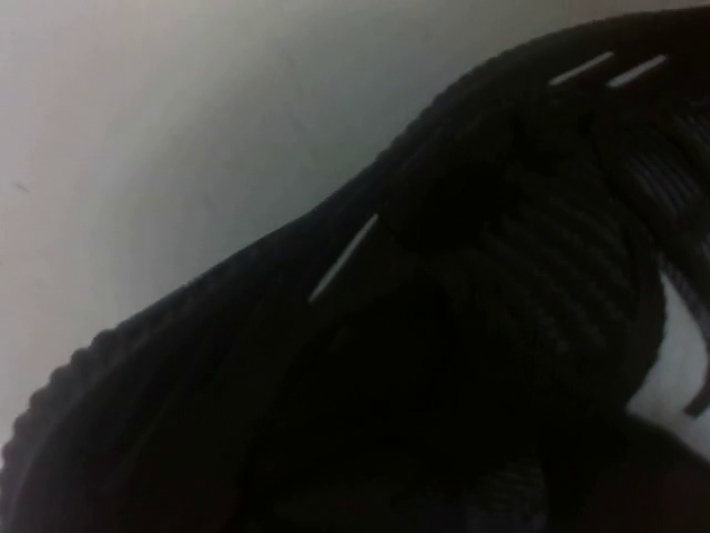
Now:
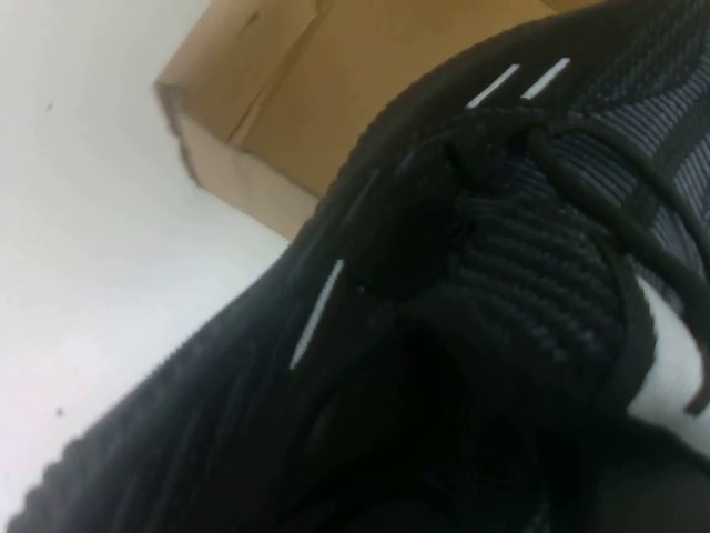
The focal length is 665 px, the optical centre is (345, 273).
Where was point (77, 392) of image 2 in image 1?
out of view
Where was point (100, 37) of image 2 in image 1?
out of view
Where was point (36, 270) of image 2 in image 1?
out of view
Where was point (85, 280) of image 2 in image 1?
out of view
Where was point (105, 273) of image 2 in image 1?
out of view
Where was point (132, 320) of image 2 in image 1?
out of view
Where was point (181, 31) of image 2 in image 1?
out of view
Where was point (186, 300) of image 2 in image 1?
out of view
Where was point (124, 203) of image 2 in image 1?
out of view
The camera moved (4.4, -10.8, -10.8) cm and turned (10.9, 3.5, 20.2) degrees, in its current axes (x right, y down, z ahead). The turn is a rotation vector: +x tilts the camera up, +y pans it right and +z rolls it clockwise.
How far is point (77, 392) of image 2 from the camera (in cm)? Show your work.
Match in image 1: out of view, so can't triangulate
Depth by eye ≈ 35.3 cm
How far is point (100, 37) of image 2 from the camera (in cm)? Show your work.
Match in image 1: out of view, so can't triangulate
Depth by eye ≈ 37.9 cm
